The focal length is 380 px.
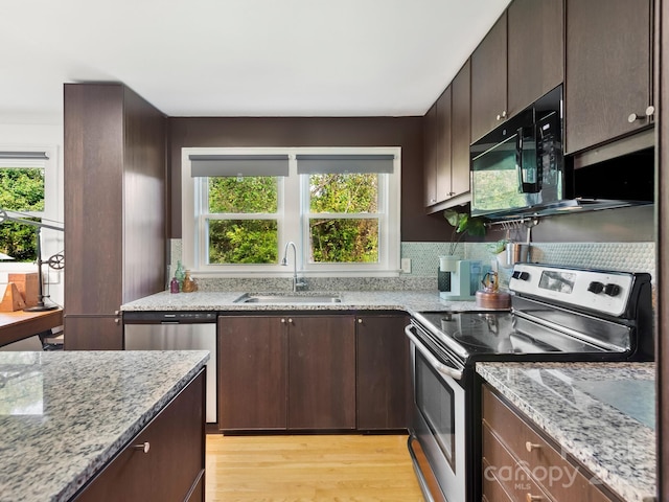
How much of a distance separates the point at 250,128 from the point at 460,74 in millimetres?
1672

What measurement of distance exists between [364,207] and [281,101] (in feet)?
3.48

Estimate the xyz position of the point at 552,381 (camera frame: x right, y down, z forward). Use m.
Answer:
(0.63, 0.37, 1.10)

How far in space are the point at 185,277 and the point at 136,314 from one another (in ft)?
1.92

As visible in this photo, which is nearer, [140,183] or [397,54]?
[397,54]

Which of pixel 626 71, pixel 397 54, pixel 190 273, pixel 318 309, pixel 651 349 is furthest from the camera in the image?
pixel 190 273

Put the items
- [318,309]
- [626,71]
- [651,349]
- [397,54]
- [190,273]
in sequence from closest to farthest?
[626,71] → [651,349] → [397,54] → [318,309] → [190,273]

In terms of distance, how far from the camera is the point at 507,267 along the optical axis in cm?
238

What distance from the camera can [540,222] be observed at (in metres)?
2.07

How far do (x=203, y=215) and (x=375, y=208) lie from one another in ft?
4.77

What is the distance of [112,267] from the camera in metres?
2.50

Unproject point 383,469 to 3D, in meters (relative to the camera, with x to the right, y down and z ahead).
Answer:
(0.28, 1.24, 2.17)

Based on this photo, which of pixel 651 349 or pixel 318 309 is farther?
pixel 318 309

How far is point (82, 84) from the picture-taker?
248 cm

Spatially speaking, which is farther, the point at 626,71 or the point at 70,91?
the point at 70,91

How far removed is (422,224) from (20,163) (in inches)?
136

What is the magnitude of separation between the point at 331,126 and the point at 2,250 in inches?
120

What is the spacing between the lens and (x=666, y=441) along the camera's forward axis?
1.75 feet

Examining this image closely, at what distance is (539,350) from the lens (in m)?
1.32

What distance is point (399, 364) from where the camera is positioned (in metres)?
2.51

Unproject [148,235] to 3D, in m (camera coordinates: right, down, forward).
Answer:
(-1.39, -0.11, 2.85)

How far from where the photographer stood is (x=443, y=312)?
2080 mm

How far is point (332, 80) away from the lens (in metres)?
2.43
